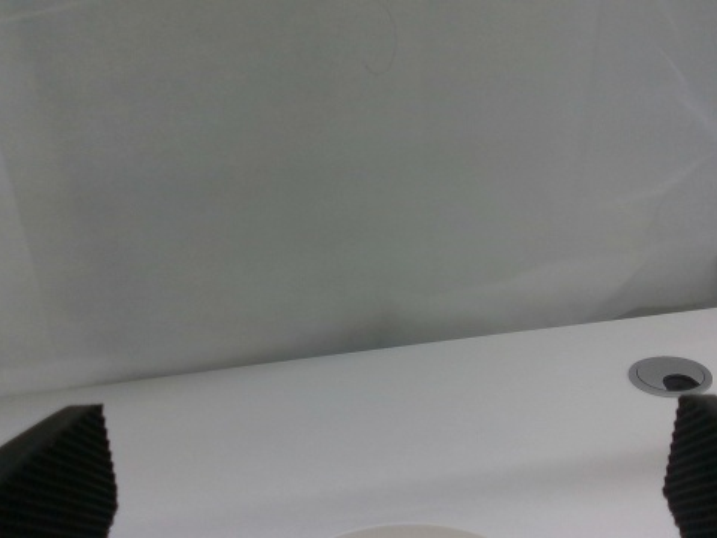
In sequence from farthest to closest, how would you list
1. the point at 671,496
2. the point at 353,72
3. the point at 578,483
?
the point at 353,72
the point at 578,483
the point at 671,496

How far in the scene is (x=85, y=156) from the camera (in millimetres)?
538

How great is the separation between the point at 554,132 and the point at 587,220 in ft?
0.294

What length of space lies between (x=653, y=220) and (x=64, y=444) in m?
0.609

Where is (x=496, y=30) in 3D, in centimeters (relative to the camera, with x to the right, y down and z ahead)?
(10.9, -18.9, 53.8)

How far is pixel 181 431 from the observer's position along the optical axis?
0.524 meters

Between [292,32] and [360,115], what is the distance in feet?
0.272

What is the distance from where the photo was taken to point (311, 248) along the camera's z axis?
1.925 feet

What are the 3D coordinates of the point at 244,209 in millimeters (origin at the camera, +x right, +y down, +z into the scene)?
(-96, -50, 567)

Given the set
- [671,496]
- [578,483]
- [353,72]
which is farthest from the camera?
[353,72]

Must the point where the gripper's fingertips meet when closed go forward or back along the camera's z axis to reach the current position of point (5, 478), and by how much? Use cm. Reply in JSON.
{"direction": "back", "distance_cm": 2.9}

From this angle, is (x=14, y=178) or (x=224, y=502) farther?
(x=14, y=178)

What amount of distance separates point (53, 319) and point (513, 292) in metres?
0.410

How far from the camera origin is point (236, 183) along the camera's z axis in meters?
0.558

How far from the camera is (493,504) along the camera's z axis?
40.7 centimetres

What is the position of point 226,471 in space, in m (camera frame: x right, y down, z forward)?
(-0.092, 0.140, 0.468)

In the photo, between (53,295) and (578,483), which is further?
(53,295)

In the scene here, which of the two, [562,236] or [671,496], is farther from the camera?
[562,236]

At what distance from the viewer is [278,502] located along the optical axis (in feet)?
1.414

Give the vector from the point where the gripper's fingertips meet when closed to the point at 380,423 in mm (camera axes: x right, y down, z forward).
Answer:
(9, 83, 385)

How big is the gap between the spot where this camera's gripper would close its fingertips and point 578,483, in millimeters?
339

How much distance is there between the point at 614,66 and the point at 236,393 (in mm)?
418

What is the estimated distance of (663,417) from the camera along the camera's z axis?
0.468 metres

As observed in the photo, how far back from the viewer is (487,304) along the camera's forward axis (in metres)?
0.626

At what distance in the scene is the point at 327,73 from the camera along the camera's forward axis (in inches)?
21.05

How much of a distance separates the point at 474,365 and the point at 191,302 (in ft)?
0.823

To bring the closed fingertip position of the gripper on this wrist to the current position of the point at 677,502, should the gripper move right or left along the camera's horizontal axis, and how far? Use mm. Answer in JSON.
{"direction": "right", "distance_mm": 48}
